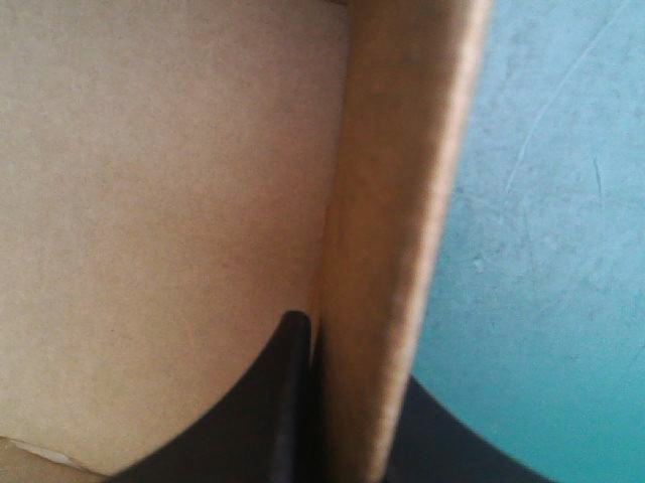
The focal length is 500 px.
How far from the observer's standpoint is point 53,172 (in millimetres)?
158

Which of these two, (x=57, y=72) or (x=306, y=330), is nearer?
(x=306, y=330)

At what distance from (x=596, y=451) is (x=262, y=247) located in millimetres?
139

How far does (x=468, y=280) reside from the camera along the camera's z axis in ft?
0.542

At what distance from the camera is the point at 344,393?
0.089m

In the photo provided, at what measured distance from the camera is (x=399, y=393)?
0.265 feet

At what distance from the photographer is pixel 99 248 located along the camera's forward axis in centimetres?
16.2

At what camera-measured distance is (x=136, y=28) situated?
0.148 meters

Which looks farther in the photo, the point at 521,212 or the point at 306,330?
the point at 521,212

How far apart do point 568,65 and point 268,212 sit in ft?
0.335

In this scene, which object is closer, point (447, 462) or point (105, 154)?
point (447, 462)

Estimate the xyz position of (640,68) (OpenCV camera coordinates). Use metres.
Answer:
(0.097, -0.045, 0.152)

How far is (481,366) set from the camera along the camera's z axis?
172 millimetres

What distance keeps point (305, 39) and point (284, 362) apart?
0.097 metres

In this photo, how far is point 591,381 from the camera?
173 millimetres

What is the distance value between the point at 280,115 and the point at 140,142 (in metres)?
0.044

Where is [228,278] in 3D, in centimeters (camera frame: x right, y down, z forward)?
(-3.0, 2.0, 16.3)

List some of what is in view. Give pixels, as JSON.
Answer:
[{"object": "wall", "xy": [393, 222]}]
